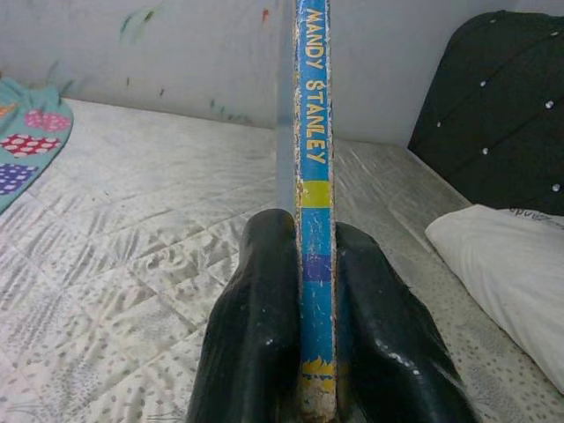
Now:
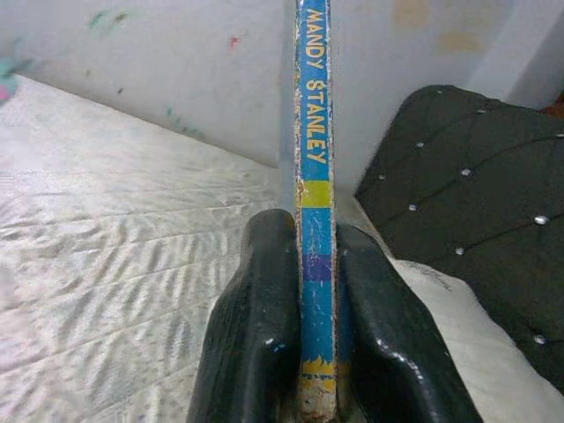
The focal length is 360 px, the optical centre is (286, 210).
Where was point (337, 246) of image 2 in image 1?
on the gripper
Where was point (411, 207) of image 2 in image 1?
[484, 151]
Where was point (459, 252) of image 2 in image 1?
[555, 189]
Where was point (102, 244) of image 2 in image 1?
[225, 254]
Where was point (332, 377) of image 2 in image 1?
moved
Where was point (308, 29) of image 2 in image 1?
moved
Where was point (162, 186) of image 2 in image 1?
[242, 182]
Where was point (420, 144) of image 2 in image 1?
[483, 83]
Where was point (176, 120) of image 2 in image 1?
[221, 110]
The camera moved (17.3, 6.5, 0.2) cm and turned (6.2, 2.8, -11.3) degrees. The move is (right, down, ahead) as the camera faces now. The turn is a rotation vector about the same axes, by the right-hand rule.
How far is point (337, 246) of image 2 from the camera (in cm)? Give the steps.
Match in image 1: it moves with the camera, so can't triangulate
Estimated depth ≈ 7.6 cm
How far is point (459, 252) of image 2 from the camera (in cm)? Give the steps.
Match in image 1: (555, 189)
Lens distortion: small
Without the rotation = (555, 189) rotated by (-6.2, -2.8, 11.3) degrees = (526, 278)
Disparity in x = 526 - 459 = 67 px
Pixels from centre = 526 - 286 = 240 px
Depth = (focal length * move right - pixels from centre * move ahead) / disparity = (360 * 17.3 - 240 * 0.2) / 67 = (6228 - 48) / 67 = 6180 / 67 = 92.2 cm
